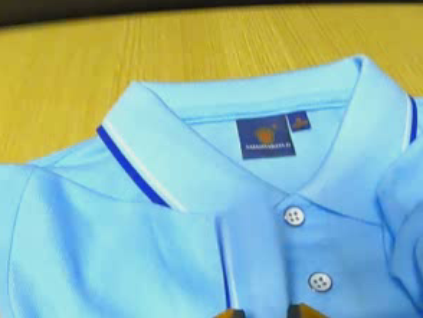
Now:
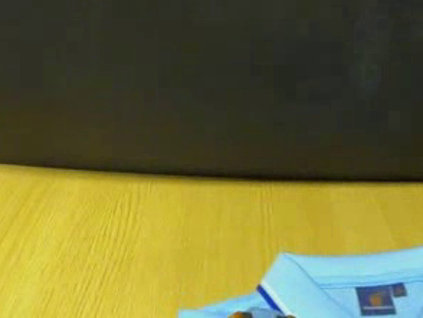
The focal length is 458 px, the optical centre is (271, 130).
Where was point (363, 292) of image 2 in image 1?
[247, 127]
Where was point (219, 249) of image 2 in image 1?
[62, 95]
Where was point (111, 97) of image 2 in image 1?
out of view
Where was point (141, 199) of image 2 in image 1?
out of view
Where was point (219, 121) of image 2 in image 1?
out of view
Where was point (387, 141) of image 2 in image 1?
out of view
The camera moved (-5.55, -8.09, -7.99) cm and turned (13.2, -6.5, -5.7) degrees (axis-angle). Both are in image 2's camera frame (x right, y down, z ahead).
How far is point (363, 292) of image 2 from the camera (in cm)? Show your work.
Match in image 1: (247, 127)
Lens distortion: too large to triangulate
Estimated depth: about 31.7 cm
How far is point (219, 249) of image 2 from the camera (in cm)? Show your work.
Match in image 1: (62, 95)
Lens distortion: too large to triangulate
Estimated depth: about 35.0 cm
